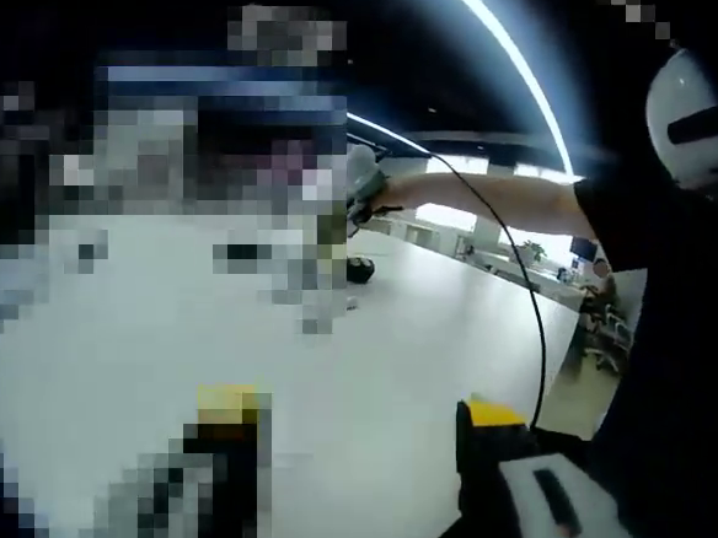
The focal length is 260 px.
Camera-to-case at column 359, row 268 range?
=> around 45.1 cm
i need the depth for the spot at column 169, row 365
=> around 14.4 cm
closest to cam between the spot at column 287, row 439 and the spot at column 251, row 362?
=> the spot at column 287, row 439
